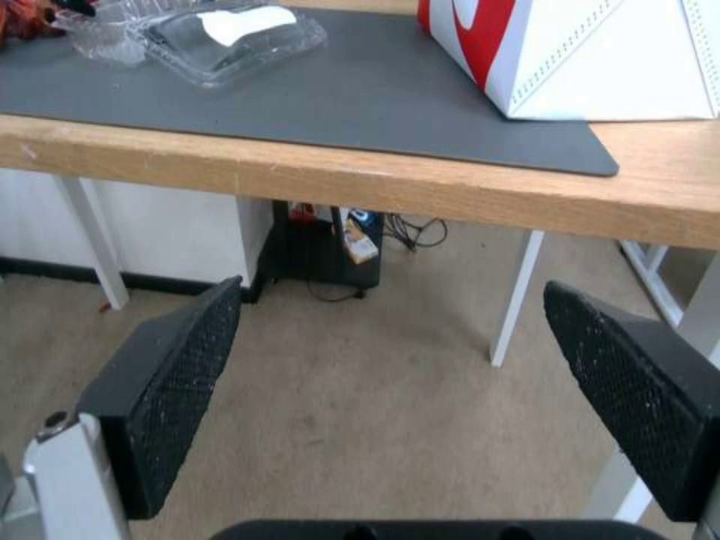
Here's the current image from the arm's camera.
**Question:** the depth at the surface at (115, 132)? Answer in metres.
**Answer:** 0.269

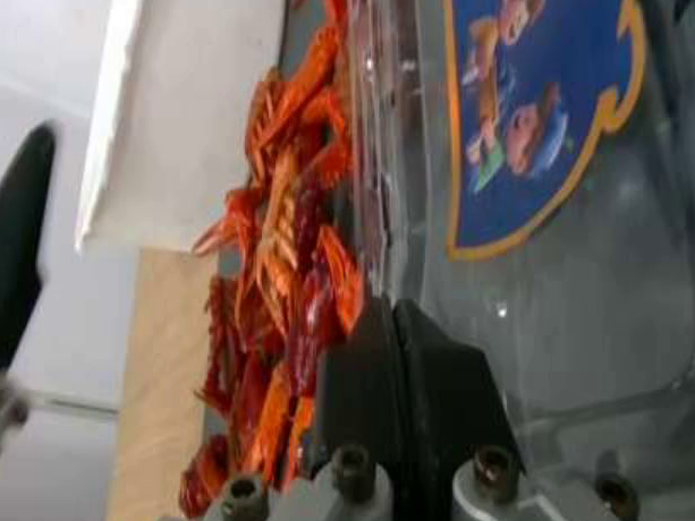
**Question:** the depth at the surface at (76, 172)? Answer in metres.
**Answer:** 1.112

